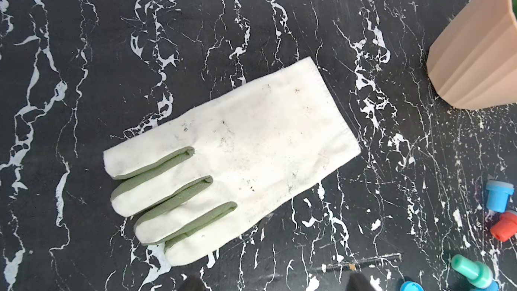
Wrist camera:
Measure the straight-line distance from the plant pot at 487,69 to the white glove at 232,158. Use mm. 281 millimeters
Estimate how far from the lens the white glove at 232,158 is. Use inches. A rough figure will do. 11 inches
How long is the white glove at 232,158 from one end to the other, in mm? 248 millimeters
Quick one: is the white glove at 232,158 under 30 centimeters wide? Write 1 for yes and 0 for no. 1
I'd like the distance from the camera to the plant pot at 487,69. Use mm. 259 millimeters
